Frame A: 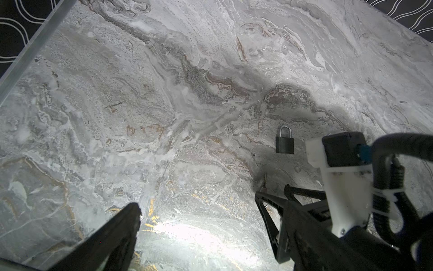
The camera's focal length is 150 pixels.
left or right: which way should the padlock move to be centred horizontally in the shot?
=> Left.
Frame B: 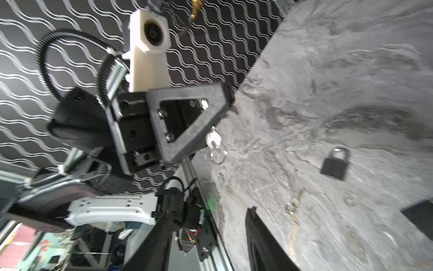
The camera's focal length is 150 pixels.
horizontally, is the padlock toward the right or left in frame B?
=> Right.
